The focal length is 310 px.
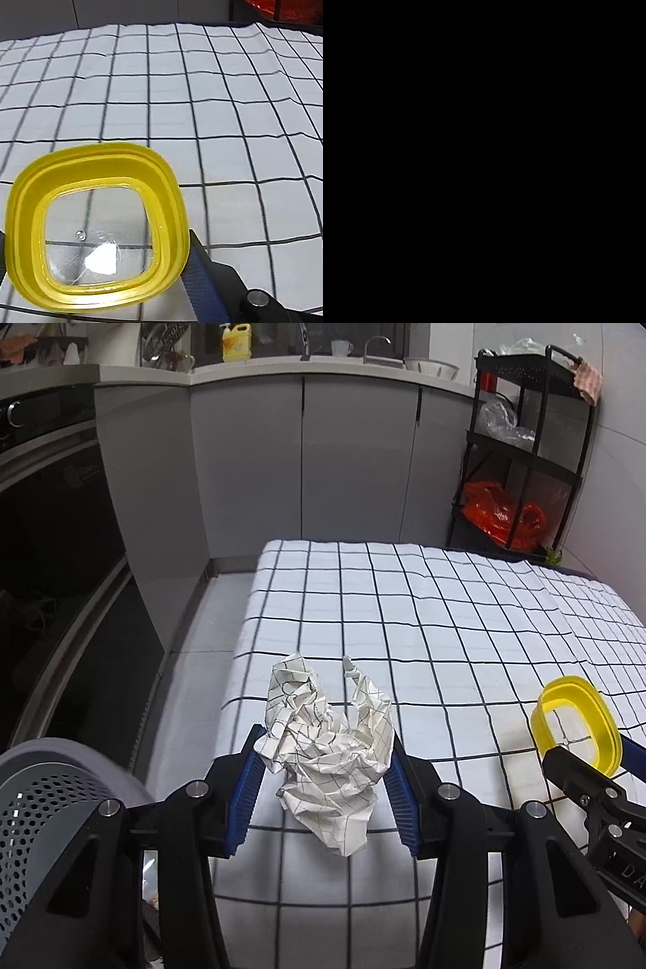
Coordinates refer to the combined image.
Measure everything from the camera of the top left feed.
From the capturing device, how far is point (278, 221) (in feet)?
0.619

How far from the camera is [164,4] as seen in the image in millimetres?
945

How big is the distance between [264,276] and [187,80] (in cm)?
20.3

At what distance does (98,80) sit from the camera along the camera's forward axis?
0.984 feet

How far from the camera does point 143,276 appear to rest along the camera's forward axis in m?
0.102

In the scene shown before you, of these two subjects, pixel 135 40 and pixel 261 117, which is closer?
pixel 261 117

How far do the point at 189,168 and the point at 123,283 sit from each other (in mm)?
132

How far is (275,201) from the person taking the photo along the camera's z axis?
0.652 feet

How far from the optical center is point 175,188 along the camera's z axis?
4.83 inches

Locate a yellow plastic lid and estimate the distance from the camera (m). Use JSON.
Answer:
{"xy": [96, 232], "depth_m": 0.187}

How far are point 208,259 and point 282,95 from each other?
0.756ft

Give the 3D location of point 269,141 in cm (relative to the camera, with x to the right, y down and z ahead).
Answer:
(8.9, -1.6, 23.8)

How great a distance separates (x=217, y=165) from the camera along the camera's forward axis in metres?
0.224

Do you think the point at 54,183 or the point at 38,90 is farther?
the point at 38,90

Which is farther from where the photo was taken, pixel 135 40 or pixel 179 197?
pixel 135 40

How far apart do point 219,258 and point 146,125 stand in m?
0.128

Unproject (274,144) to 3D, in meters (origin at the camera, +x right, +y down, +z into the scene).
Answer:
(0.092, -0.013, 0.235)

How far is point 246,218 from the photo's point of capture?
192mm
